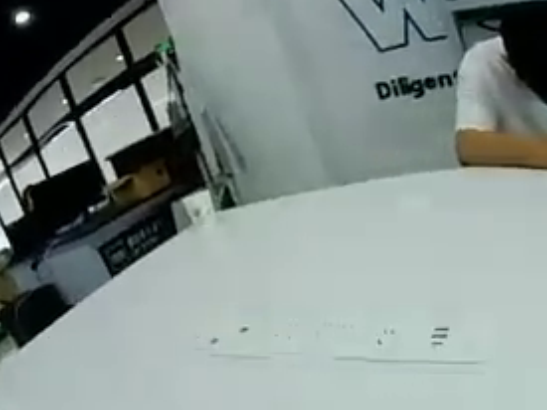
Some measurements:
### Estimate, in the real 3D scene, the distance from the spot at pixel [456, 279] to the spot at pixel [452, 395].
~17.0 cm.

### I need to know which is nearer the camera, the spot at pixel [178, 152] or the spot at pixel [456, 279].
The spot at pixel [456, 279].

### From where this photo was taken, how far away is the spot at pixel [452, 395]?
~23.7 cm.

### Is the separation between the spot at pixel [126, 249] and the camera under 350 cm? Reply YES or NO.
YES.

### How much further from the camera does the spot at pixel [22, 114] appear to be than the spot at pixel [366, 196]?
~362.4 cm.

